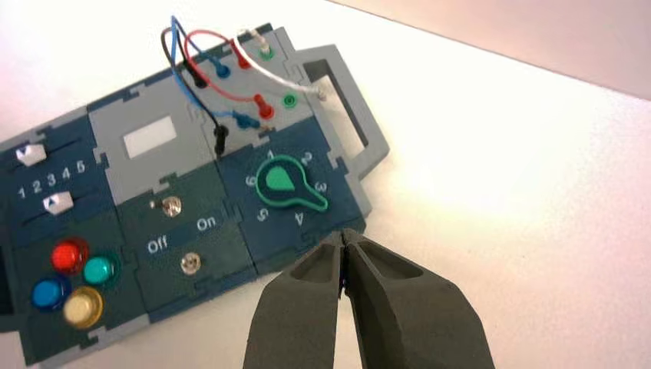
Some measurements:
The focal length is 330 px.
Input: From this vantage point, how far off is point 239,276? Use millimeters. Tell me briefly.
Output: The depth of point 239,276 is 276 mm.
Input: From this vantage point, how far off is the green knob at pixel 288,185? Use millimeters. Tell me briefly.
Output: The depth of the green knob at pixel 288,185 is 266 mm.
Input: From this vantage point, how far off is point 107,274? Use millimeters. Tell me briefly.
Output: The depth of point 107,274 is 277 mm.
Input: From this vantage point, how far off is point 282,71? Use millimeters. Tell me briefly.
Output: The depth of point 282,71 is 303 mm.
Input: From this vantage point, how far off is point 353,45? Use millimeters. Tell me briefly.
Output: The depth of point 353,45 is 393 mm.
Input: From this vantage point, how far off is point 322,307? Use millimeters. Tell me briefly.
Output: The depth of point 322,307 is 73 mm.
